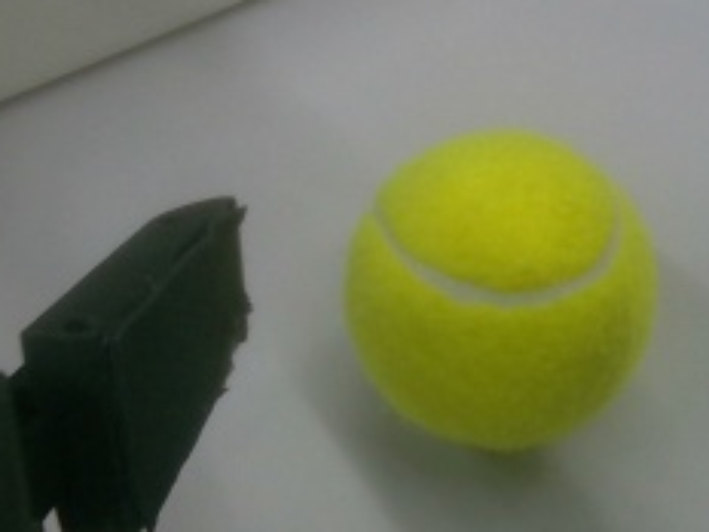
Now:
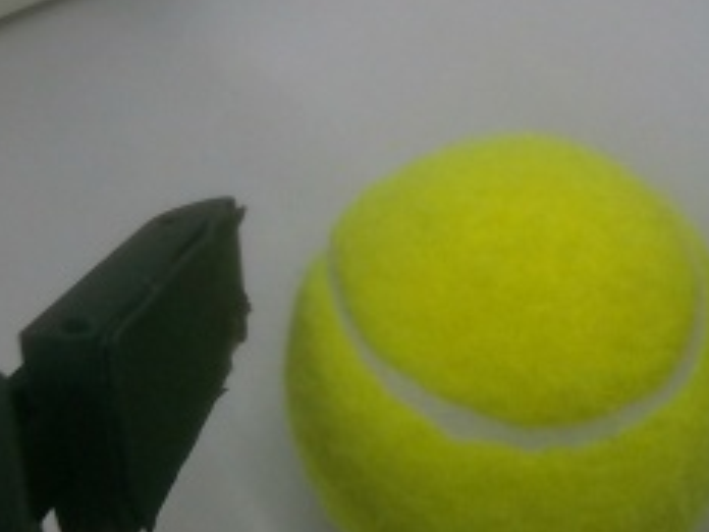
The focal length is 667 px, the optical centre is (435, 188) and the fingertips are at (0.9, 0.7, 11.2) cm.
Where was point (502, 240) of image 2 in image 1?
[488, 184]
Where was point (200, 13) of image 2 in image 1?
[250, 58]
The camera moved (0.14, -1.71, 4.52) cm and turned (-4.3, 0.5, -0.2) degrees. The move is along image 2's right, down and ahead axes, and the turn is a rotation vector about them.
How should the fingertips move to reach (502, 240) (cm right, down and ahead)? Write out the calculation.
In image 1: (488, 184)
Lens distortion: small
Corrected for the turn = (488, 184) rotated by (4.3, -0.5, 0.2) degrees = (482, 134)
Disparity in y = 134 − 240 = -106 px
Pixels from centre = 134 − 188 = -54 px
Depth = (focal length × move down − pixels from centre × move ahead) ÷ disparity = (667 × (-1.71) − (-54) × 4.52) ÷ (-106) = (-1140.57 − (-244.08)) ÷ (-106) = -896.49 ÷ (-106) = 8.5 cm
Right of the camera = (x − centre x) × depth ÷ focal length = (502 − 435) × 8.5 ÷ 667 = 0.9 cm
Down from the camera = (y − centre y) × depth ÷ focal length = (240 − 188) × 8.5 ÷ 667 = 0.7 cm
From the fingertips = (right, down, depth) − fingertips = (0.9, 0.7, 8.5) − (0.9, 0.7, 11.2) = (0.0, 0.0, -2.7) cm
Would the fingertips close on that exact spot? maybe
